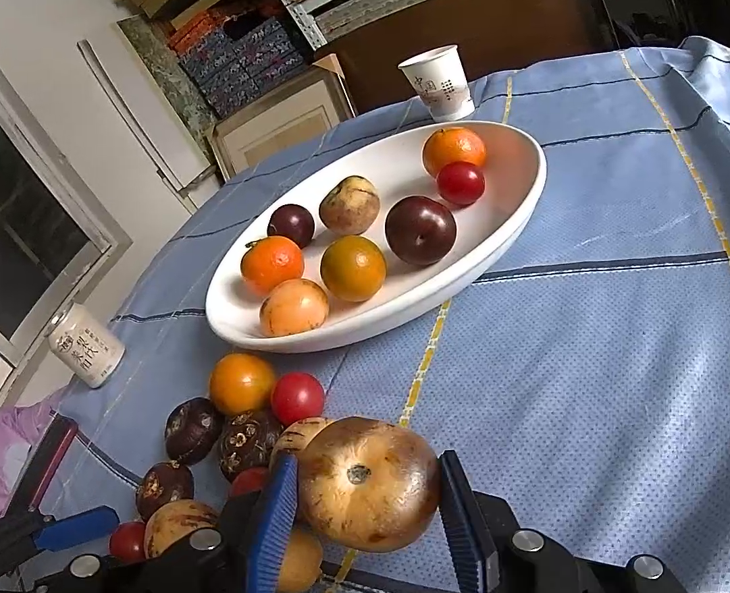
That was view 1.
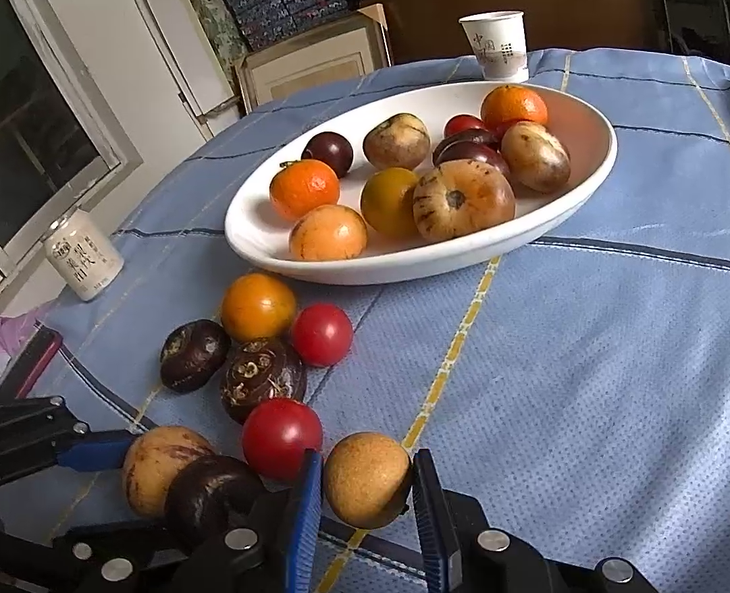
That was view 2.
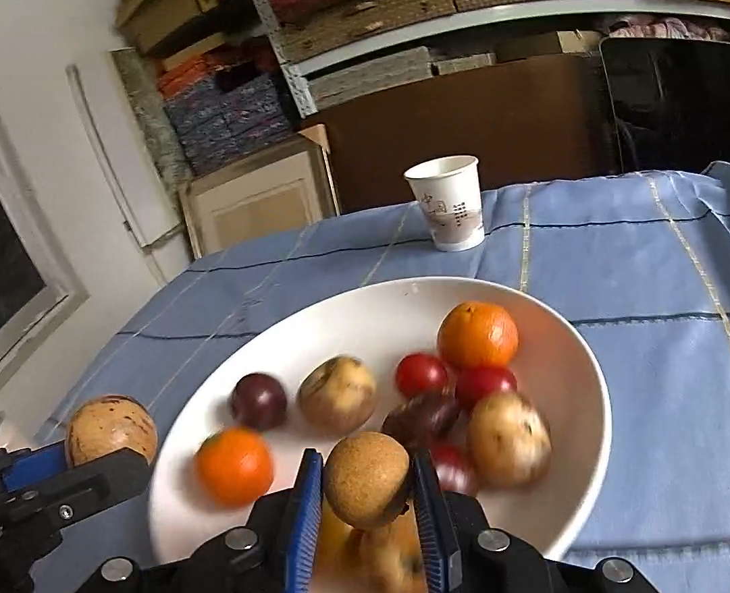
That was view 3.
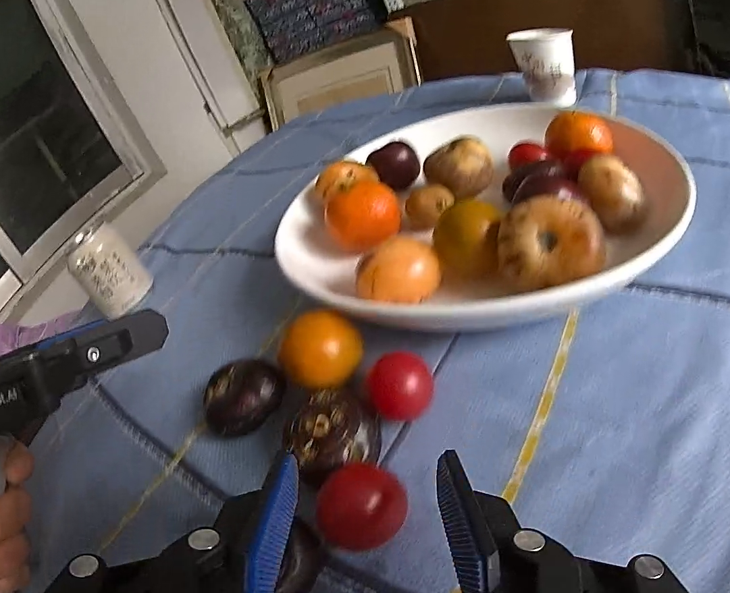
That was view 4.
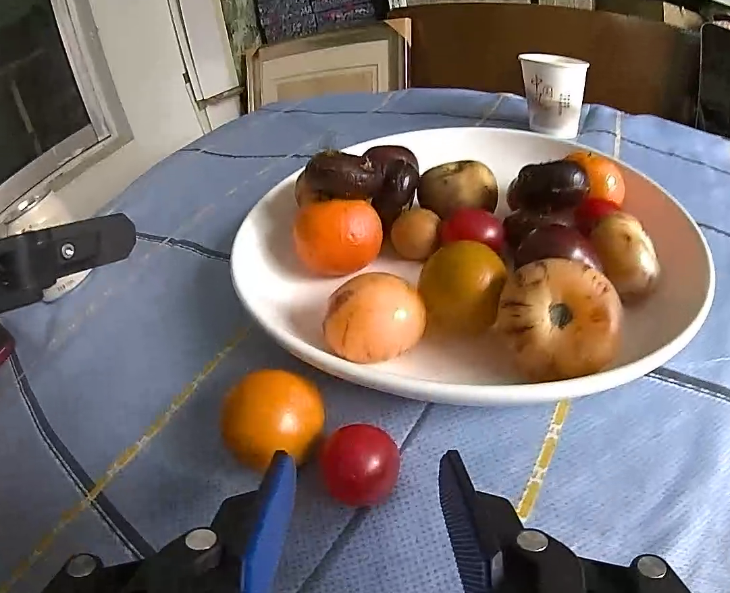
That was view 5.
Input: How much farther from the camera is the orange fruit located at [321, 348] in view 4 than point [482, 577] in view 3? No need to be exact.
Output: 109 millimeters.
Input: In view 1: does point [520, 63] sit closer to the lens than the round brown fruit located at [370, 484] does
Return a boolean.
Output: False
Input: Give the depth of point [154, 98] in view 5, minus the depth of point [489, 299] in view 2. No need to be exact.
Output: 1025 millimeters.
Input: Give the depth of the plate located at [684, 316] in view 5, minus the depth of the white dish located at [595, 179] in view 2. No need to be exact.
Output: -34 millimeters.
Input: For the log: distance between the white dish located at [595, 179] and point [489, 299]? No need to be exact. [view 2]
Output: About 78 millimeters.
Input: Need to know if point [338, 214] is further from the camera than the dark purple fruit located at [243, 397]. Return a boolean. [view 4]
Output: True
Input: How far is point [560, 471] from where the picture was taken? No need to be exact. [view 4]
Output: About 126 millimeters.
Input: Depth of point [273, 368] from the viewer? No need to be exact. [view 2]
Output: About 172 millimeters.
